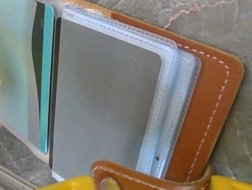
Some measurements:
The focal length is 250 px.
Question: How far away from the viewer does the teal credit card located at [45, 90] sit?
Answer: 13.4 cm.

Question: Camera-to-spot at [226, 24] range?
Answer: 7.9 cm.

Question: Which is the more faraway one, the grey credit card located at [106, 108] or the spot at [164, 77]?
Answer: The grey credit card located at [106, 108].

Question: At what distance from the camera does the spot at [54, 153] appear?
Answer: 14.2 cm.

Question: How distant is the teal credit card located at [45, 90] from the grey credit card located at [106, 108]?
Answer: 4.3 cm.

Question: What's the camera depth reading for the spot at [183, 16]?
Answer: 8.8 cm.

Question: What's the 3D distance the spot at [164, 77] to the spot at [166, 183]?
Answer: 3.7 cm.

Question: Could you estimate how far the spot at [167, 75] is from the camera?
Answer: 8.6 cm.

